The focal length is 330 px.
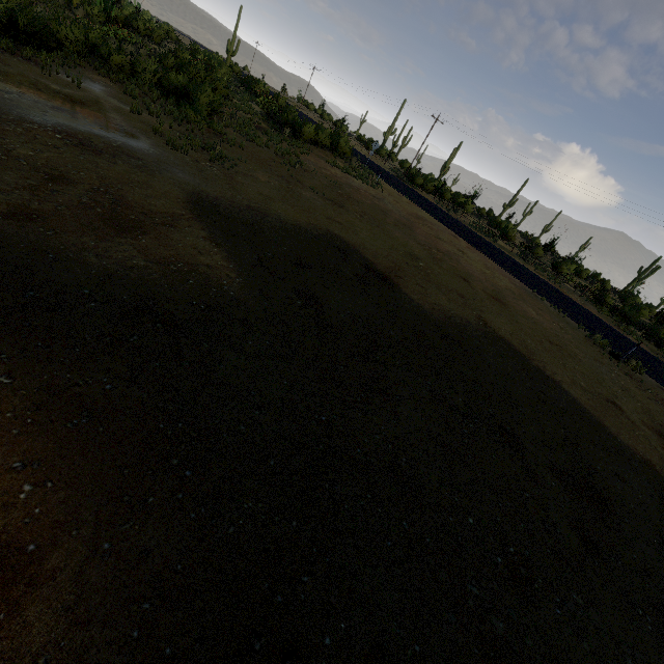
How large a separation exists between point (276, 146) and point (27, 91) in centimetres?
1240

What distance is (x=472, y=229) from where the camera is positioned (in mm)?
33562

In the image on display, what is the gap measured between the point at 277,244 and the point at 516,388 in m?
7.08

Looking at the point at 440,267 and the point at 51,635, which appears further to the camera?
the point at 440,267

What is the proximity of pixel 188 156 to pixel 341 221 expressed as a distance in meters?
6.04

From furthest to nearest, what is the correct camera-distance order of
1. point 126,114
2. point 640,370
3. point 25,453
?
1. point 640,370
2. point 126,114
3. point 25,453

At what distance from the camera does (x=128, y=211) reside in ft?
21.9

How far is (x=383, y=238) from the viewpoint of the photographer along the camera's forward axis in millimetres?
14578

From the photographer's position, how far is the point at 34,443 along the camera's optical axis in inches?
111

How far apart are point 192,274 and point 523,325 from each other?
12710mm

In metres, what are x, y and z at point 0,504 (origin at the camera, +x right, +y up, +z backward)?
(-2.39, -1.25, -2.40)

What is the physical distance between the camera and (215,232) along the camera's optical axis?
7555mm

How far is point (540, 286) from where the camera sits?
2270 centimetres

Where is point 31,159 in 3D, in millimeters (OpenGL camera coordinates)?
(-6036, 3471, -6672)

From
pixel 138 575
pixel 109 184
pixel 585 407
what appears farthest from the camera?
pixel 585 407

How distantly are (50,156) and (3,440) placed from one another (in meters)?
7.16

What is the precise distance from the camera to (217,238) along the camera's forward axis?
738cm

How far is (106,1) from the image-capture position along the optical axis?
30.1 metres

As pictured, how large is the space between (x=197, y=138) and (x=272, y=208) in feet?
18.1

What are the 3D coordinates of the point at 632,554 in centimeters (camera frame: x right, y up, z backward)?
(482, -357, -533)

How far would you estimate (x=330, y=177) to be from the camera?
67.9 feet

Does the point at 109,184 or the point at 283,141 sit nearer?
the point at 109,184

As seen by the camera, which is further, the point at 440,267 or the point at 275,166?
the point at 275,166
